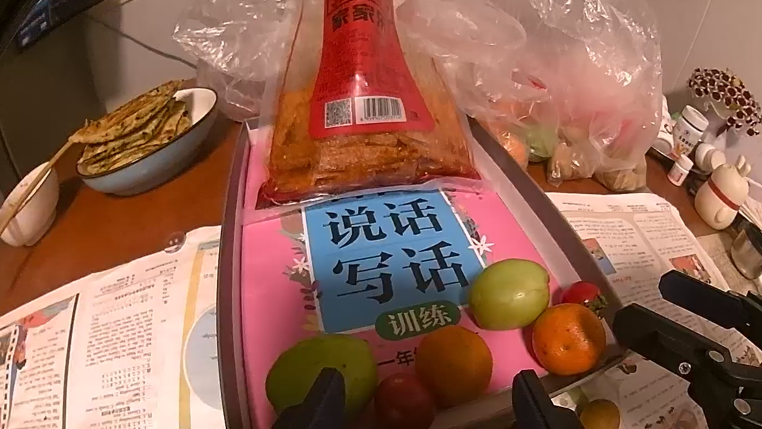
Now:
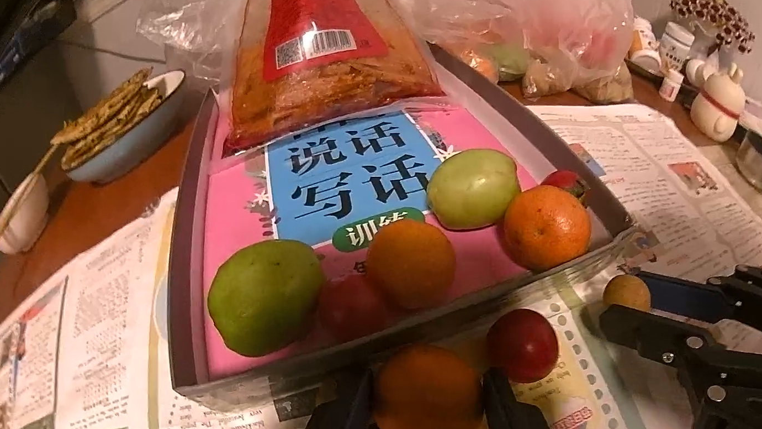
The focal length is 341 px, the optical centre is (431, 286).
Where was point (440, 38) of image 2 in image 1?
[481, 114]
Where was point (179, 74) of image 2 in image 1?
[210, 95]
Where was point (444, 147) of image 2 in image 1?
[478, 238]
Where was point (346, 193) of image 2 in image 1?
[387, 277]
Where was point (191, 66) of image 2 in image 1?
[224, 88]
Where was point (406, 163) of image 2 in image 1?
[443, 251]
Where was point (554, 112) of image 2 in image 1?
[574, 201]
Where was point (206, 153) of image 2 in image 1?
[240, 199]
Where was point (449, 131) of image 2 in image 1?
[482, 219]
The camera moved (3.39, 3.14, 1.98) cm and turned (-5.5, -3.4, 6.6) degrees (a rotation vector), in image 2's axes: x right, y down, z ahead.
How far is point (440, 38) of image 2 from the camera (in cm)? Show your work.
Match in image 1: (481, 114)
Lens distortion: too large to triangulate
Estimated depth ≈ 25.0 cm
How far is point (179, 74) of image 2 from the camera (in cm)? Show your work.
Match in image 1: (210, 95)
Lens distortion: too large to triangulate
Estimated depth ≈ 26.0 cm
